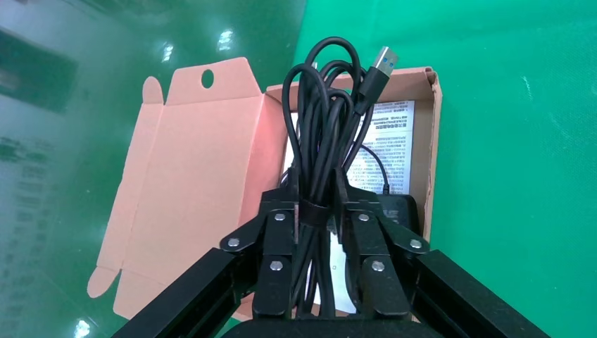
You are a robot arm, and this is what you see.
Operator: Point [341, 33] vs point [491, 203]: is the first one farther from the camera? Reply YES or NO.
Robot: YES
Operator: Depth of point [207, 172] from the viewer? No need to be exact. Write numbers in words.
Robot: thirty-four centimetres
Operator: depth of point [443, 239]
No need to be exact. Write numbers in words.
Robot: twenty-five centimetres
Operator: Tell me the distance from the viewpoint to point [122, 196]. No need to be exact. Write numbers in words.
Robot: forty-two centimetres
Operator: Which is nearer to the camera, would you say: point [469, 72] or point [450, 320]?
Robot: point [450, 320]
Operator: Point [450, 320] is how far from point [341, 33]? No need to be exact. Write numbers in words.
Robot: thirty-two centimetres
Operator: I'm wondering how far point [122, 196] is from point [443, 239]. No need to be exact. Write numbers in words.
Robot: forty centimetres
